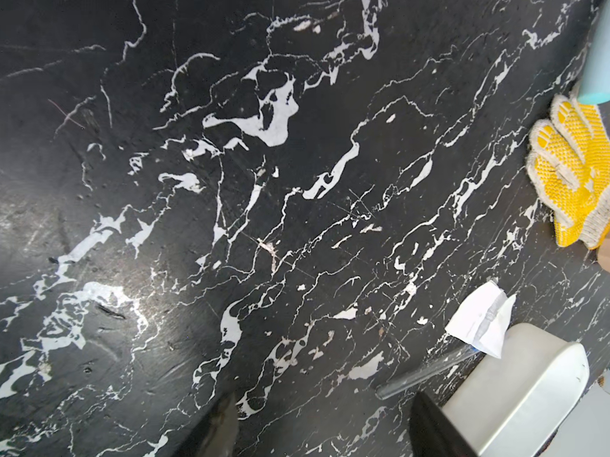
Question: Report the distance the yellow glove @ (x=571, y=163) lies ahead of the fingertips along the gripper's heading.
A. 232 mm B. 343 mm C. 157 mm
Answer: A.

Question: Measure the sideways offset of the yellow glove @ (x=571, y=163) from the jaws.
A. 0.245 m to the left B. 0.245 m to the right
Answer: B.

